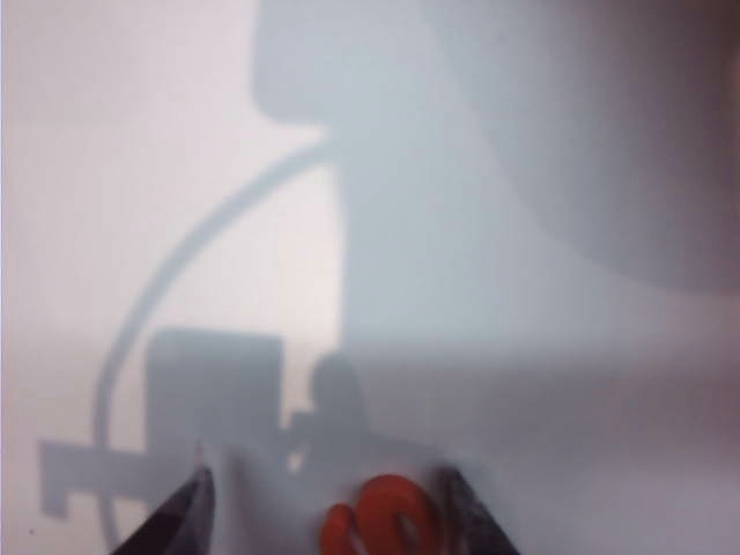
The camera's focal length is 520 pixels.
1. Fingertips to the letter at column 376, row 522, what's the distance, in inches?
0.6in
